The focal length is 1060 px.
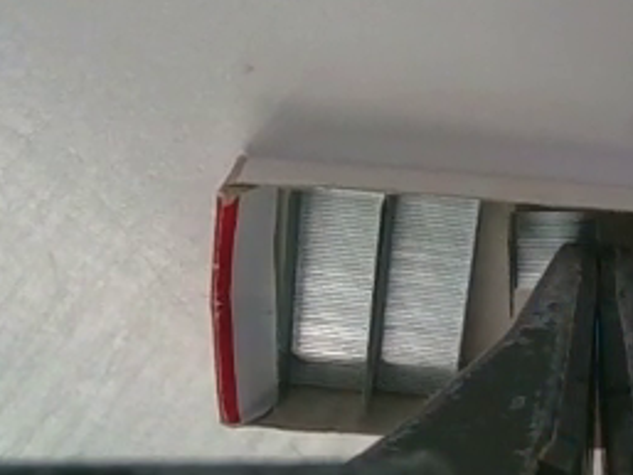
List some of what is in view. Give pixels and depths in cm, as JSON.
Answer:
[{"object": "small open red-and-white box", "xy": [222, 299], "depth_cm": 15.2}]

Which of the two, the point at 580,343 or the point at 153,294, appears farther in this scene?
the point at 153,294

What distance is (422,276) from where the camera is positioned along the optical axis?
6.07 inches

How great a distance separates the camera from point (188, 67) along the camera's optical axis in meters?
0.149

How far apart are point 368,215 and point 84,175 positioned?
1.54 inches

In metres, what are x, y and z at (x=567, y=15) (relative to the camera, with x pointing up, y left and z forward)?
(0.029, -0.033, 0.136)

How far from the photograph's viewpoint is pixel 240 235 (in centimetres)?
14.9

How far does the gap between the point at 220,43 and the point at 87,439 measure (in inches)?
2.68

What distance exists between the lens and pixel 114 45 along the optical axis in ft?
0.491

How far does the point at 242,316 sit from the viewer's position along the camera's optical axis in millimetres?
156

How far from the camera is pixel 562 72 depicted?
0.457 ft

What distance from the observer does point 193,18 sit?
0.479 ft

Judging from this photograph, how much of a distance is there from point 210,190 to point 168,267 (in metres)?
0.014

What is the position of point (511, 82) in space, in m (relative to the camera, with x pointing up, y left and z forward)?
(0.021, -0.026, 0.141)

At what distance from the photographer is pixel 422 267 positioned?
154mm

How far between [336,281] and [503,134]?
0.106ft
